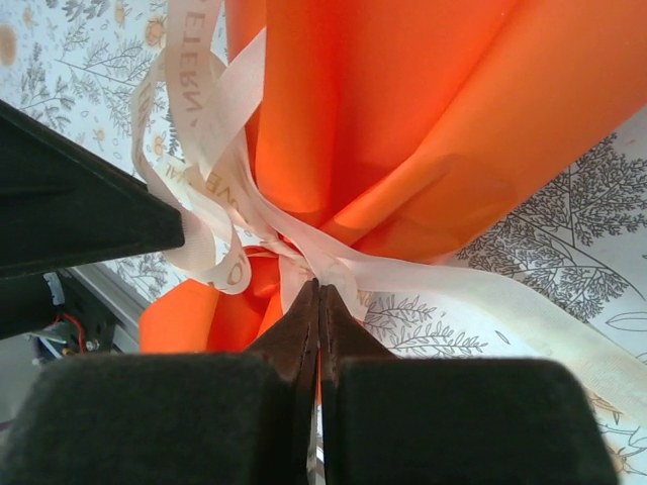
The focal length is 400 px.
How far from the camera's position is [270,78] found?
13.0 centimetres

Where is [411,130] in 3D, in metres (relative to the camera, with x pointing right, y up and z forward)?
(0.035, 0.044, 0.160)

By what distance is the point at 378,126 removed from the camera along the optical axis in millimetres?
165

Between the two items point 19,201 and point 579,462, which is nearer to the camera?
point 579,462

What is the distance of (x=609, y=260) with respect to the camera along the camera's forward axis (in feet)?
0.55

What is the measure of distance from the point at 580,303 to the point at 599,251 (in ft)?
0.08

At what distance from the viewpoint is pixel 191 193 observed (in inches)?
6.03

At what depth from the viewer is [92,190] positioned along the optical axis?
123 mm

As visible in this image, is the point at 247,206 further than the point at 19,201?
Yes

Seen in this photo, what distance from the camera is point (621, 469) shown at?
0.584ft

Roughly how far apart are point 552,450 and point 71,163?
137mm

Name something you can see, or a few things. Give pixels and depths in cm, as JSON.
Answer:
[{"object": "desk", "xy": [566, 202], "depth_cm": 17.4}, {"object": "paper", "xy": [404, 111], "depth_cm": 15.9}, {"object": "ribbon", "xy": [334, 265], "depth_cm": 16.5}]

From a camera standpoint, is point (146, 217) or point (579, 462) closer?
point (579, 462)

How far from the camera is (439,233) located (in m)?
0.16

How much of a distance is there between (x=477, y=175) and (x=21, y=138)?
14.2 cm

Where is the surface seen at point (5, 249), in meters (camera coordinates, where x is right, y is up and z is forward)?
(-0.092, -0.002, 0.113)

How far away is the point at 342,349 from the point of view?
0.277ft

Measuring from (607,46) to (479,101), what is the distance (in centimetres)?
3.6
